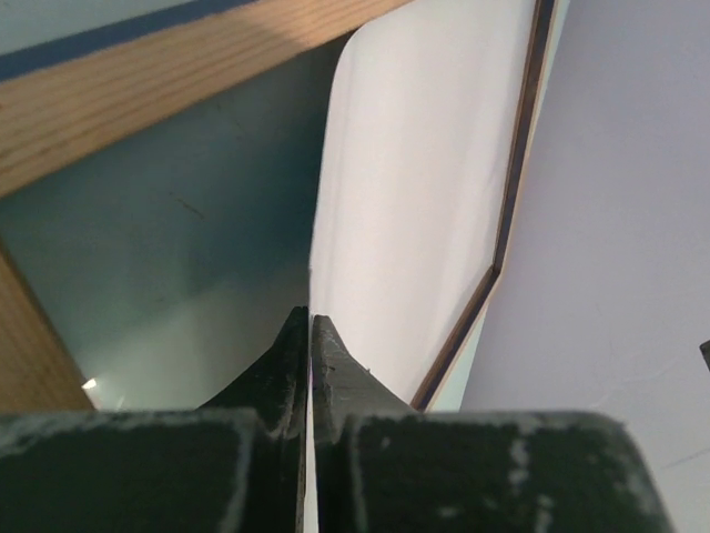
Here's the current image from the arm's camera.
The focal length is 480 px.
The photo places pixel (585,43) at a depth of 22.1 in.
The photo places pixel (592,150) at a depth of 23.1 in.
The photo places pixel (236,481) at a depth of 1.3 in.
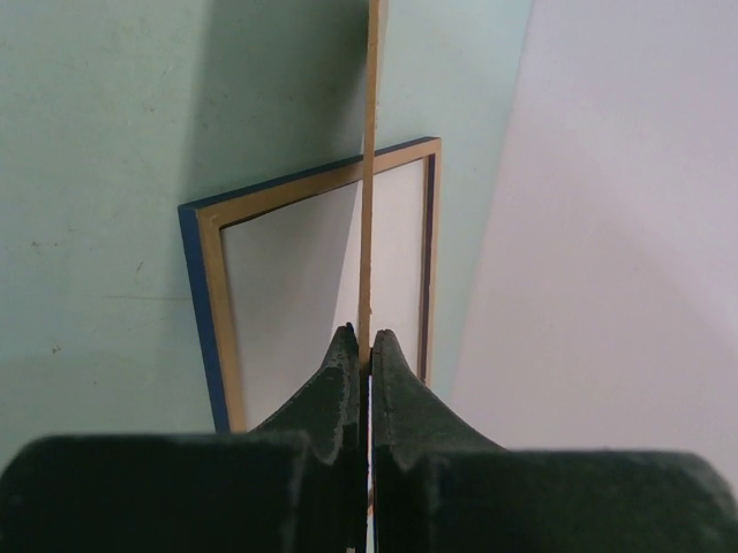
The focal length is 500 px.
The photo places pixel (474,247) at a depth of 30.1 in.
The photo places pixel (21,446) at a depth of 10.2 in.
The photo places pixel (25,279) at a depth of 9.6 in.
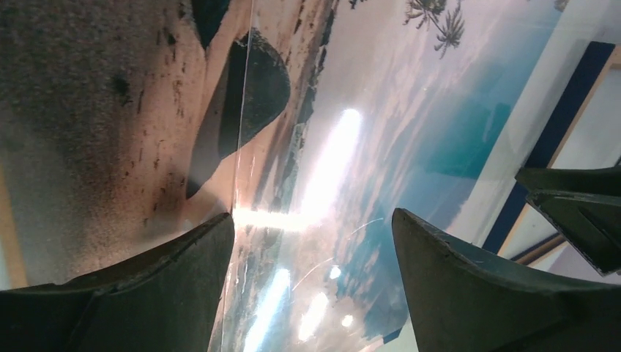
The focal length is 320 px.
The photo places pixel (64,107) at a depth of 3.8 in.
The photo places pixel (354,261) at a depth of 9.2 in.
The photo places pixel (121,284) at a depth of 2.7 in.
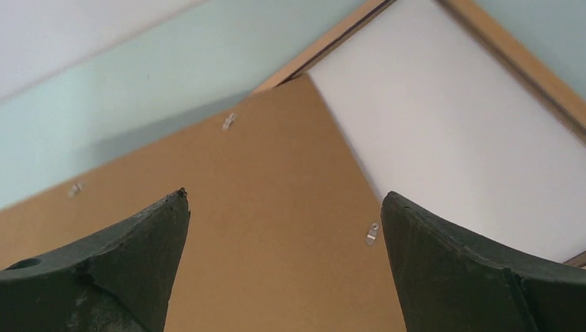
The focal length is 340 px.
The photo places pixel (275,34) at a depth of 17.4 in.
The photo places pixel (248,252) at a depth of 13.1 in.
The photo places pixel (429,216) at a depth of 4.5 in.
